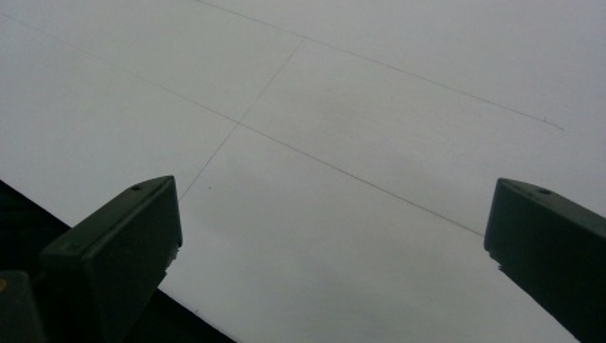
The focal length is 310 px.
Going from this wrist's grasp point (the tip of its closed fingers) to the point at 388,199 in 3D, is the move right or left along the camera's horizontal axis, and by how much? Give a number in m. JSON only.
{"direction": "right", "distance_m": 0.042}

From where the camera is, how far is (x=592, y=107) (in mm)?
203

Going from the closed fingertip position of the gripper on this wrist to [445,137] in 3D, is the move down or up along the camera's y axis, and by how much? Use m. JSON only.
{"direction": "up", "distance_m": 0.028}

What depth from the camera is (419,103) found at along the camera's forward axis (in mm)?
212

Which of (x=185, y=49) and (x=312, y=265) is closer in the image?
(x=312, y=265)

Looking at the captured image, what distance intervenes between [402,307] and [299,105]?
0.141m

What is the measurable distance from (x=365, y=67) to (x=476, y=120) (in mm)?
85

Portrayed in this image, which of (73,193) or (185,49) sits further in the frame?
(185,49)

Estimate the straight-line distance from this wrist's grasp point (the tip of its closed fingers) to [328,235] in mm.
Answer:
71

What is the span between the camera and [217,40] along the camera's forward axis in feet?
0.820

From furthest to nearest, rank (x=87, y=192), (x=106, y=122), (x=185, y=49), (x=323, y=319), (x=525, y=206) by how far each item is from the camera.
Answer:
(x=185, y=49) > (x=106, y=122) > (x=87, y=192) > (x=323, y=319) > (x=525, y=206)

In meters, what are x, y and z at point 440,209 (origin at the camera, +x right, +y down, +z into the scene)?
(0.080, 0.022, 0.179)

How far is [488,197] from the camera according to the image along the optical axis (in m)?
0.180

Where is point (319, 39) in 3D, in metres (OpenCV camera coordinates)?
(0.013, -0.104, 0.244)

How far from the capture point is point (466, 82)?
21.8 centimetres

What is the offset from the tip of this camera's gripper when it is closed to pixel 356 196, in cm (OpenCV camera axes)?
(2.3, 0.9, 7.3)

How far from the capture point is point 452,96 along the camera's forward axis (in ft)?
0.699

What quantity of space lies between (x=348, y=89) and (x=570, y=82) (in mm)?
153

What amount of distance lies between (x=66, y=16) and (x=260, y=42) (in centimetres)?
18.1

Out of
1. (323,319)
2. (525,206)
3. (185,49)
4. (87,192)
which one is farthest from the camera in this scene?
(185,49)

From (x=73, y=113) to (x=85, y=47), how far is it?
0.068 meters

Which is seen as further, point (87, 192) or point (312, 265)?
point (87, 192)

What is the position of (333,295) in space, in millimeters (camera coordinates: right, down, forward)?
(16, 65, 162)

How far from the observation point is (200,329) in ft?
0.520

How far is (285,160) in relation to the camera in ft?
0.651

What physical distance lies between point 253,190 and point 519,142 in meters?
0.170

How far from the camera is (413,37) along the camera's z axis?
0.240 meters
